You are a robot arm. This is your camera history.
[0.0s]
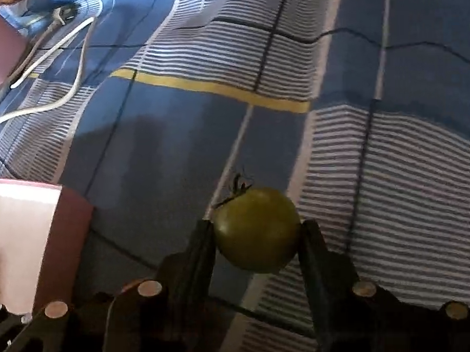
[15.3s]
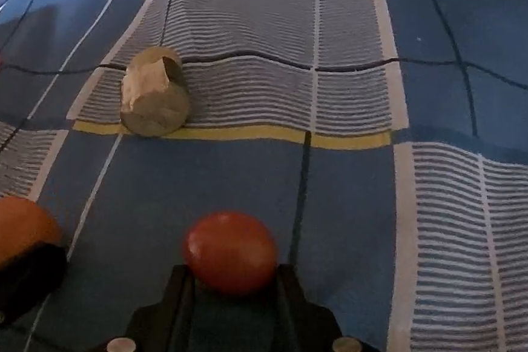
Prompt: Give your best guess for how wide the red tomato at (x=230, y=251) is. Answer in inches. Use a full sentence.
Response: The red tomato at (x=230, y=251) is approximately 1.2 inches in width.

